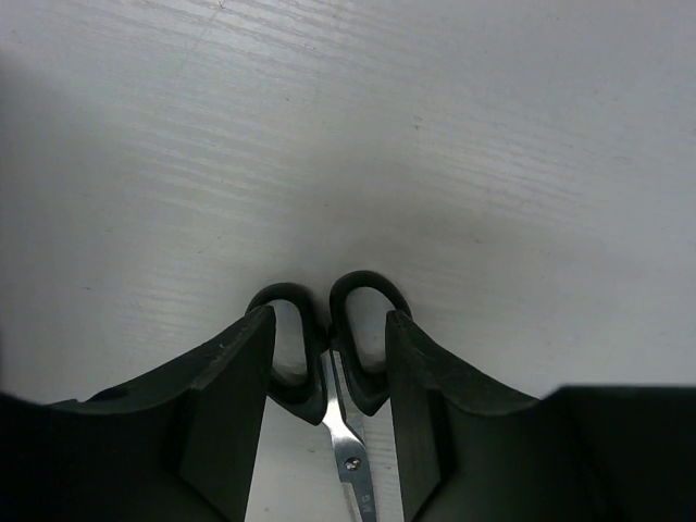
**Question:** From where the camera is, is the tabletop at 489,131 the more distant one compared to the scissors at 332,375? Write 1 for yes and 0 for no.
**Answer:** 0

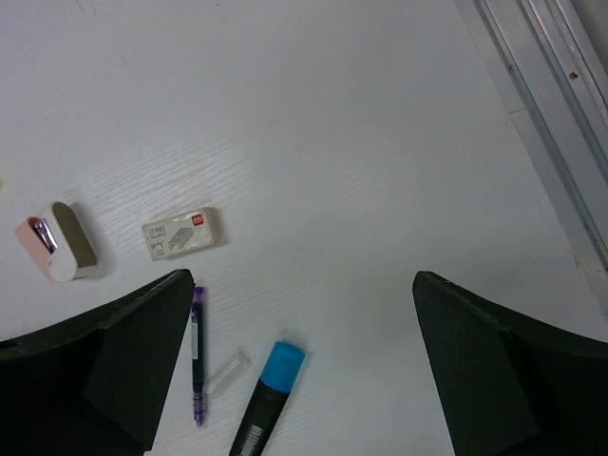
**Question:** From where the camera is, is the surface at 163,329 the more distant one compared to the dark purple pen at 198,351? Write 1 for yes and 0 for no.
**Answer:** 0

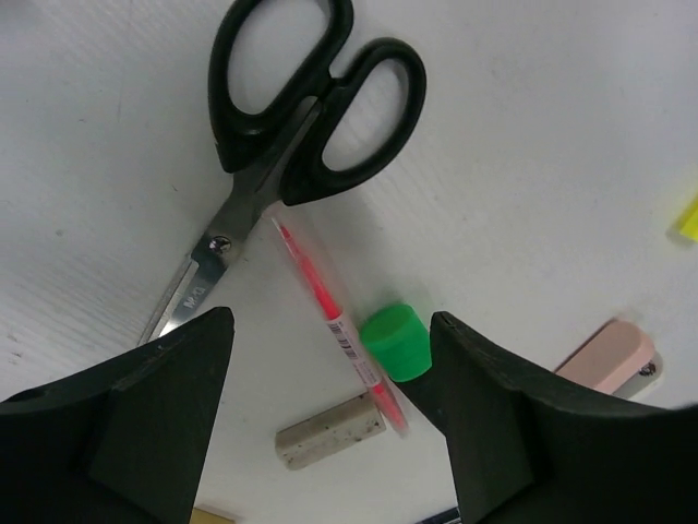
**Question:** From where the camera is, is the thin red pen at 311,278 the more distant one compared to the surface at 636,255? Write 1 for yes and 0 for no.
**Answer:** 0

